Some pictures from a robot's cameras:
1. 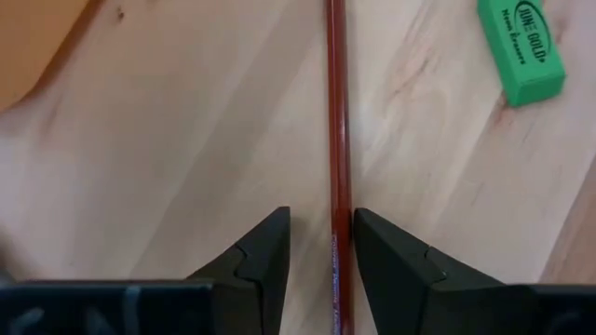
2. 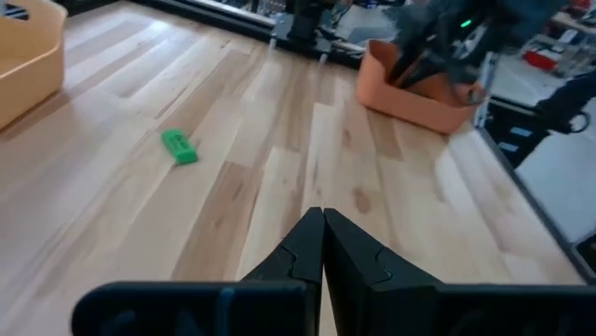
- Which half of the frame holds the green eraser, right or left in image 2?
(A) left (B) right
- (A)
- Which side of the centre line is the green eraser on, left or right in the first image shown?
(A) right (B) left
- (A)
